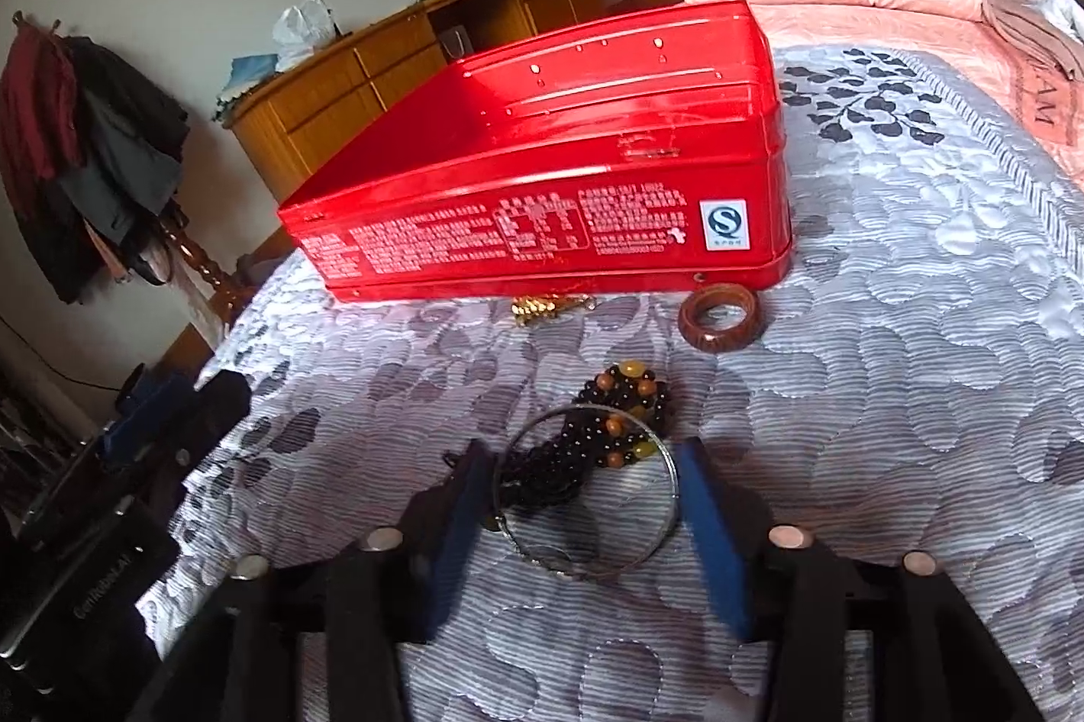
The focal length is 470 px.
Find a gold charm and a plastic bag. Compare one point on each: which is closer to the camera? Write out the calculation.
Gold charm: at (527, 309), depth ≈ 18.2 cm
Plastic bag: at (306, 30), depth ≈ 119.5 cm
Compare the depths: 18.2 < 119.5
Closer: gold charm
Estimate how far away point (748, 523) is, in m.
0.080
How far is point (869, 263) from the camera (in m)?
0.151
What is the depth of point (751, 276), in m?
0.157
